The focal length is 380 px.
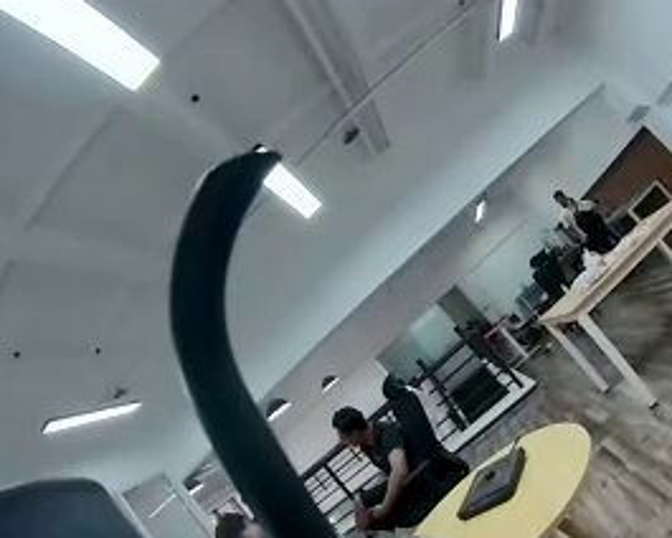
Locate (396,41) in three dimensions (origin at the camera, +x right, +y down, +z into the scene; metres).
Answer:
(0.568, -2.290, 3.648)

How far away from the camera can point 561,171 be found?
5.590 m

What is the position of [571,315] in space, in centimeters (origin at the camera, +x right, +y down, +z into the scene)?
(137.0, 23.2, 197.6)

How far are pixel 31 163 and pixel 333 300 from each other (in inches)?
135.49

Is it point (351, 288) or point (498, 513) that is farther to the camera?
point (351, 288)

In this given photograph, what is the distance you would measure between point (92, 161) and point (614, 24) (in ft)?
17.953

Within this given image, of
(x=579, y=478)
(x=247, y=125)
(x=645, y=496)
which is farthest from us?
(x=247, y=125)

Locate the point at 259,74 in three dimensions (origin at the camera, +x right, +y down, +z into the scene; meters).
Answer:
(-0.651, -1.664, 3.191)

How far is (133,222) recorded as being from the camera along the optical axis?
3.568 metres

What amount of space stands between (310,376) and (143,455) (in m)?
2.980

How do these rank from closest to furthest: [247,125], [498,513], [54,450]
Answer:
[498,513], [247,125], [54,450]

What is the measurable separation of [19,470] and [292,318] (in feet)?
13.011

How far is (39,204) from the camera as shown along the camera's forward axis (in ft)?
8.738

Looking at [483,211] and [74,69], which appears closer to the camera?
[74,69]

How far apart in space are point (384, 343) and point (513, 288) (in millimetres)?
2253

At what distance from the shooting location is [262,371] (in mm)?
4950

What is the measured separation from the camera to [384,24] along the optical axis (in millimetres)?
3384

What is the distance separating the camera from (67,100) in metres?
2.347

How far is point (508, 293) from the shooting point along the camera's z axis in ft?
18.459

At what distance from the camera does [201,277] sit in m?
0.090

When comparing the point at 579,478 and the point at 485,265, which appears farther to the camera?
the point at 485,265

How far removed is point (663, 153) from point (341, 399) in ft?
20.818

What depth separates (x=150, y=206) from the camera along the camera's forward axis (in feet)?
11.750
